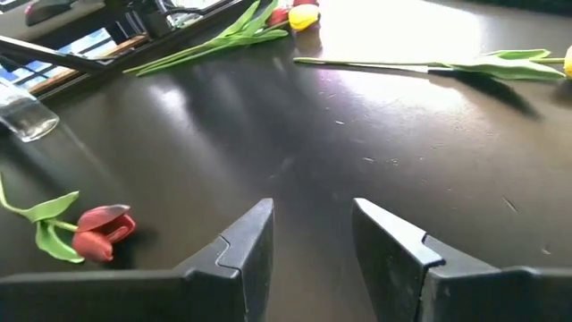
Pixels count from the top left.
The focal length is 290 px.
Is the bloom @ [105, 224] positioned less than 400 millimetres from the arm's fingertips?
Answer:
Yep
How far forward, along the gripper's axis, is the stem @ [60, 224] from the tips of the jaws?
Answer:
136 millimetres
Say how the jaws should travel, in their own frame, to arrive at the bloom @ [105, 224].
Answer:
Left: 167 millimetres, down: 78 millimetres and forward: 111 millimetres
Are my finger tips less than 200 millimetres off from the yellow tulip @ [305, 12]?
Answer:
Nope
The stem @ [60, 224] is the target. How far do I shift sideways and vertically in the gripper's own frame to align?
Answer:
Left: 229 millimetres and down: 94 millimetres
